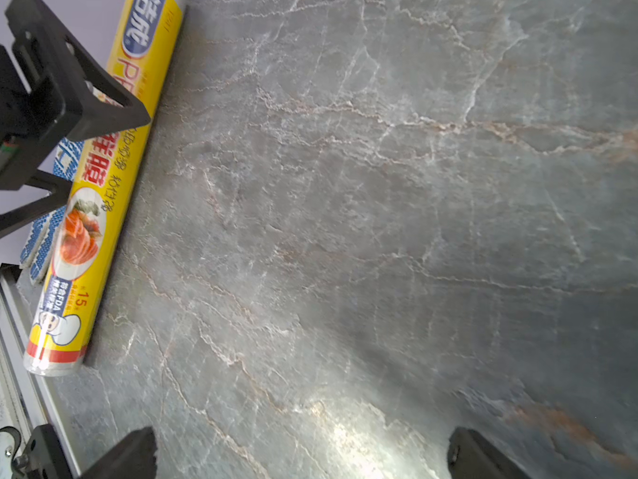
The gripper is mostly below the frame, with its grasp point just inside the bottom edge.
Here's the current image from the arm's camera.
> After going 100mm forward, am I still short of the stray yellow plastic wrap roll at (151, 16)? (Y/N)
Y
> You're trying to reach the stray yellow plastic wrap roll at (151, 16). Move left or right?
Should be left.
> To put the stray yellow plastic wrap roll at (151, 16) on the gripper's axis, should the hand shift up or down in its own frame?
The gripper should go up.
